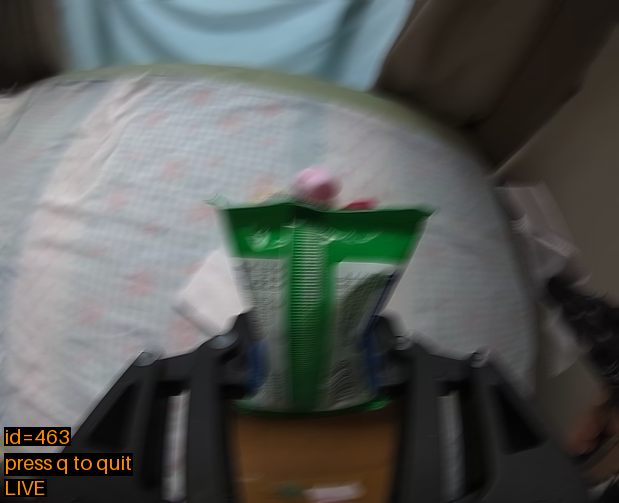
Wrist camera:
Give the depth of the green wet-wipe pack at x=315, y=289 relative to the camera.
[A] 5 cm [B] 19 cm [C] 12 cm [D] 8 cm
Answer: [D] 8 cm
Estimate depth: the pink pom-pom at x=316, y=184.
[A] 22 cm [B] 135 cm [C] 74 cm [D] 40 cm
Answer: [D] 40 cm
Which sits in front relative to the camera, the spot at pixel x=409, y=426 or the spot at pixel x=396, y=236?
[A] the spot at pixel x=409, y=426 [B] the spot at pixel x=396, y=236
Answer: [A] the spot at pixel x=409, y=426
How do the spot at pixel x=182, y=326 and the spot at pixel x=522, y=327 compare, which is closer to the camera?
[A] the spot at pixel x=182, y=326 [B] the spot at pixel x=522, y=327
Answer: [A] the spot at pixel x=182, y=326
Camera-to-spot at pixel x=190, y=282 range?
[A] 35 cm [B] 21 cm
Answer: [A] 35 cm
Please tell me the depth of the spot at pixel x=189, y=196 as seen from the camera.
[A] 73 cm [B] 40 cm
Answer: [B] 40 cm
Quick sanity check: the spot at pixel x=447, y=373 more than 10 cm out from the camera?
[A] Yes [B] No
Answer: [B] No
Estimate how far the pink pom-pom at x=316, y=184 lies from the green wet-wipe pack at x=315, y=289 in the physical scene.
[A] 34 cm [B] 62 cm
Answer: [A] 34 cm
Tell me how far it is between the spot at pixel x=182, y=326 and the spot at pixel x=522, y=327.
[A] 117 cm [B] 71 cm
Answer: [B] 71 cm
